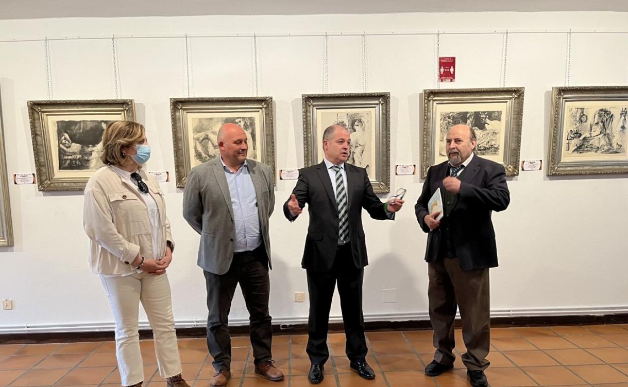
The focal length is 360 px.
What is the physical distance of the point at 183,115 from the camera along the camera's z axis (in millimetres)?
3147

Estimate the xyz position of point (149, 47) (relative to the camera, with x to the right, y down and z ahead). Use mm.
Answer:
(-1444, -1287, 3148)

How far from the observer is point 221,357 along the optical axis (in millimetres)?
2557

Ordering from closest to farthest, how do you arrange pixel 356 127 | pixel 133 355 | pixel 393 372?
pixel 133 355, pixel 393 372, pixel 356 127

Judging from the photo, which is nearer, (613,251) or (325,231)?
(325,231)

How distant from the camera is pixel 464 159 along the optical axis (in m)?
2.38

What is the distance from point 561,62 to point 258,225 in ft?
10.0

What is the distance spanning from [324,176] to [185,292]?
184 centimetres

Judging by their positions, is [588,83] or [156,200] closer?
[156,200]

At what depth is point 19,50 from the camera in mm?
3112

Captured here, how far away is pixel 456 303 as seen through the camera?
2.59 meters

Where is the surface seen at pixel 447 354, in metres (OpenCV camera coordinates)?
(0.96, 1.16, 2.60)

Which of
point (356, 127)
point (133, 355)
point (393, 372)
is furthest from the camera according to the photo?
point (356, 127)

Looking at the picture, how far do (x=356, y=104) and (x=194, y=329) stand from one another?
2549 mm

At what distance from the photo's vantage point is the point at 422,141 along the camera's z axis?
323 cm

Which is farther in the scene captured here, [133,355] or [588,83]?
[588,83]

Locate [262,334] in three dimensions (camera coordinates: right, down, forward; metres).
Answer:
(-0.37, 1.03, 2.62)

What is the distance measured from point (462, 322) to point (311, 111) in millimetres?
2047

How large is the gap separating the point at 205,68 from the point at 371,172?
5.70ft

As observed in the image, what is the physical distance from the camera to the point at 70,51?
313 cm

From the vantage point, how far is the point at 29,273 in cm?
327

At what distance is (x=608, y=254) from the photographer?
341 centimetres

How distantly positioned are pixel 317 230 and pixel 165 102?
1.86 metres
